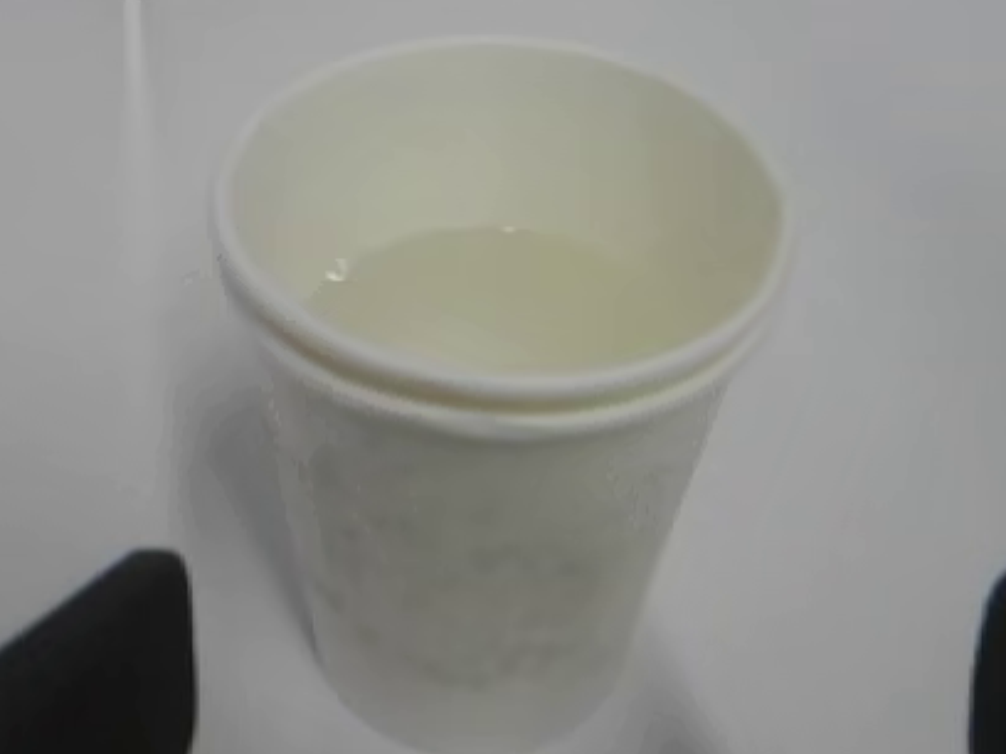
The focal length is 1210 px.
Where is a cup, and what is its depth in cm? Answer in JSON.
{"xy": [479, 508], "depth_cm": 13.0}
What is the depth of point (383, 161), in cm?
17.6
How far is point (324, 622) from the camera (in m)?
0.17
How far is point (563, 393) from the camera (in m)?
0.12
